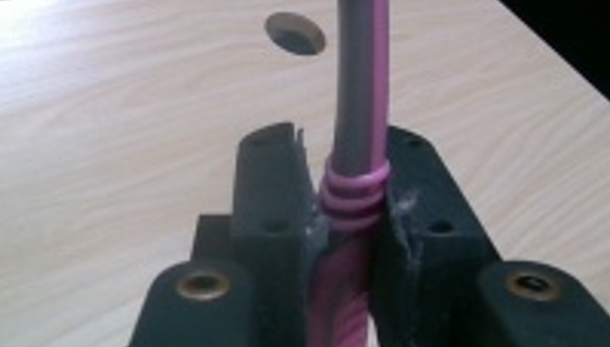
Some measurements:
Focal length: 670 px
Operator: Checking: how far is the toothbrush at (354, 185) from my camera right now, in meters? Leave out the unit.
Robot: 0.089
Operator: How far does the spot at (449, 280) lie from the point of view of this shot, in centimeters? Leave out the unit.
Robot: 7.9
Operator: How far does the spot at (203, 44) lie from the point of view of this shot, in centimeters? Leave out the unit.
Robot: 45.9
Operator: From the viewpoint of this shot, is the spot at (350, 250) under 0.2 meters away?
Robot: Yes.
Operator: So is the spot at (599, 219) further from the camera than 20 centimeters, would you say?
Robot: Yes.
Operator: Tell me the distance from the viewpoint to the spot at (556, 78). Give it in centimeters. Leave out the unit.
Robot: 60.0
